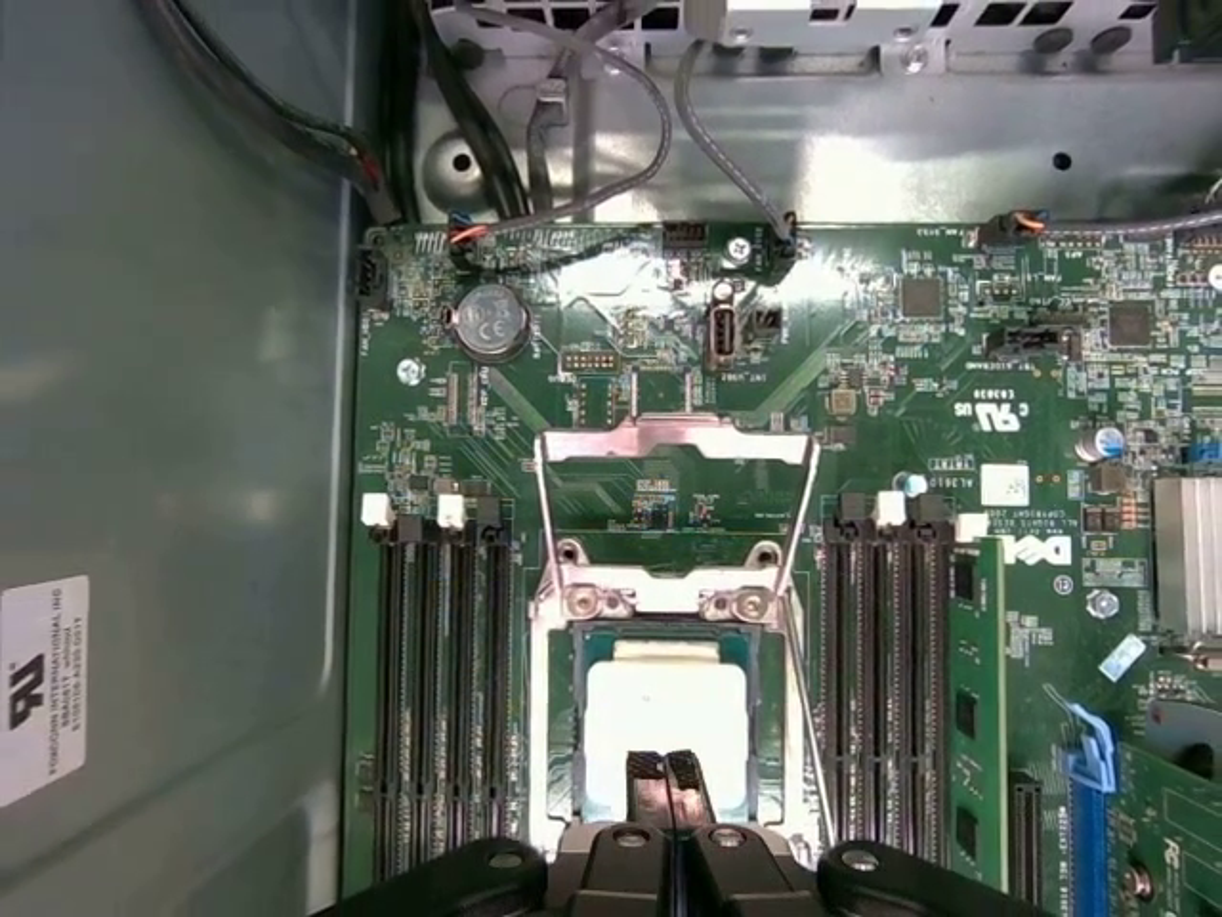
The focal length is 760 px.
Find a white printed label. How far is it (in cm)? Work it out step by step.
Location: (42, 686)
Endpoints: (44, 583), (44, 786)
Span in pixels = 786 − 583 = 203 px
Physical span ≈ 3.0 cm
Depth = focal length × physical span ÷ span in pixels = 760 × 3.0 ÷ 203 = 11.2 cm
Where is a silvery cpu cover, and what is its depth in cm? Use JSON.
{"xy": [745, 604], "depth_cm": 20.5}
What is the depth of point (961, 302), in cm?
21.3
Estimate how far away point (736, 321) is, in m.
0.201
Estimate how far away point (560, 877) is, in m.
0.099
